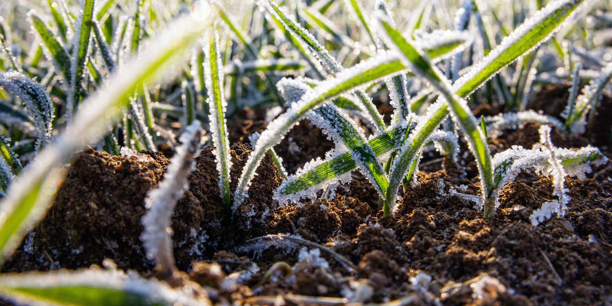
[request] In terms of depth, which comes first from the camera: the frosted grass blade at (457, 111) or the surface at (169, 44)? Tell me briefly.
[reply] Closer: the surface at (169, 44)
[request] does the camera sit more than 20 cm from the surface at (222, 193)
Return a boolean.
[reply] True
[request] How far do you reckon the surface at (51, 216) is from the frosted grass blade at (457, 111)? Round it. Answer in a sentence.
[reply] I get 18 cm.
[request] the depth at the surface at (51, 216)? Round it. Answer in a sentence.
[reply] I'd say 27 cm.
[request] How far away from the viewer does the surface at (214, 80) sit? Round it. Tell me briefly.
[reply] 28 cm or so.
